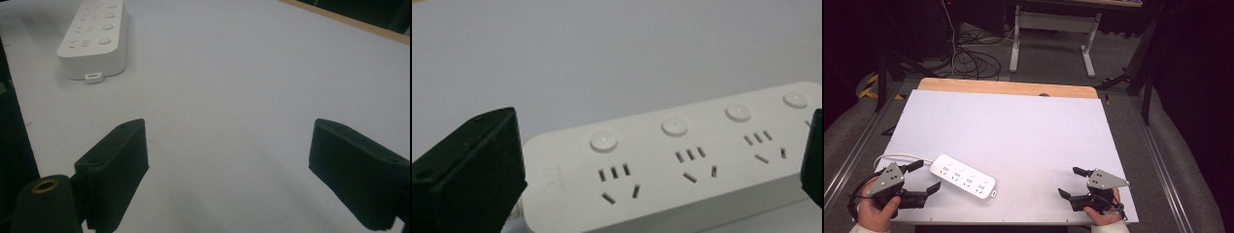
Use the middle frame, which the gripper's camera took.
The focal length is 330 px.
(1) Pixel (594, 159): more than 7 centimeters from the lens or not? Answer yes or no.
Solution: Yes
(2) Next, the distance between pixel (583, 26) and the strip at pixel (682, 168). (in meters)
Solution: 0.239
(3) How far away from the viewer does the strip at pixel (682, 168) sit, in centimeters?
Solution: 16.5
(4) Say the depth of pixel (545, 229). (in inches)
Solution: 5.6
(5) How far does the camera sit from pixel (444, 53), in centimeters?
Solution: 31.9
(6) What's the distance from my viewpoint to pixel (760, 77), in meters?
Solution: 0.276
